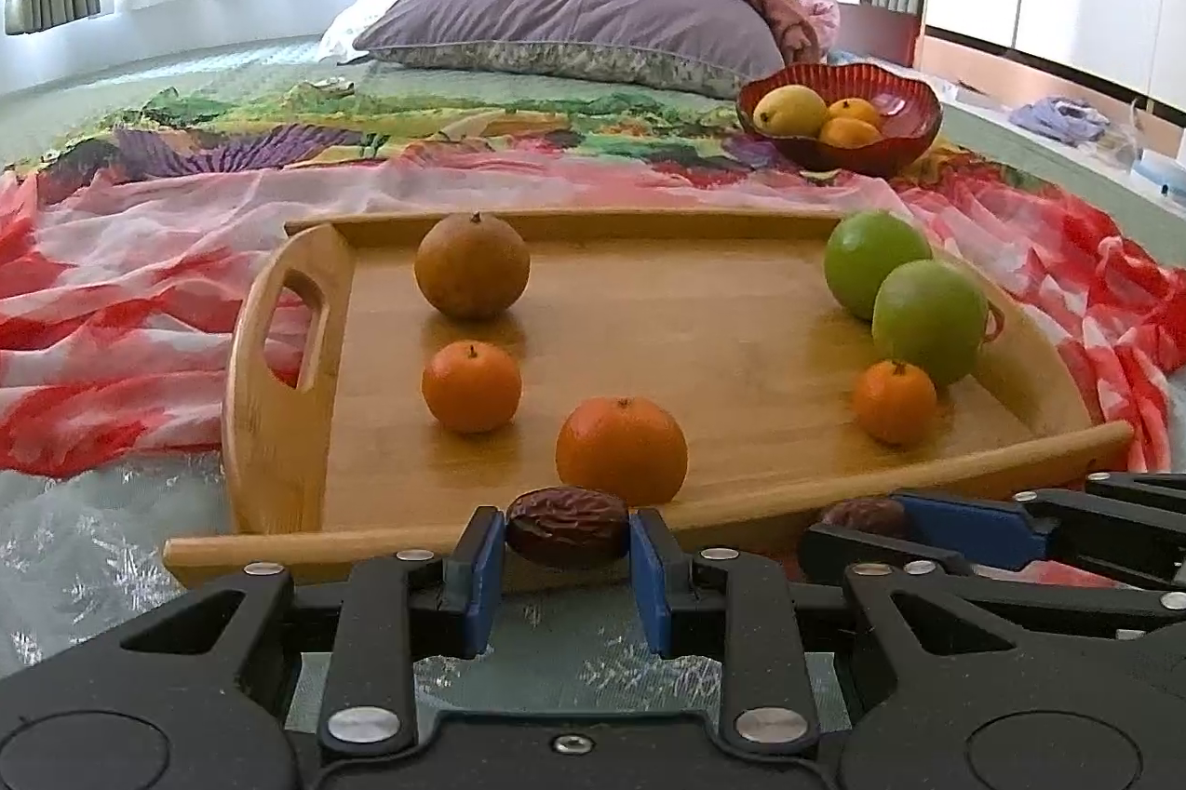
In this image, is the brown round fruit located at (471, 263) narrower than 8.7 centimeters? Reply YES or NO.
YES
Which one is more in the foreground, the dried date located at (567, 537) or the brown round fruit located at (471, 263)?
the dried date
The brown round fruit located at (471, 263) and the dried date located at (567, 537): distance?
approximately 17.1 centimeters
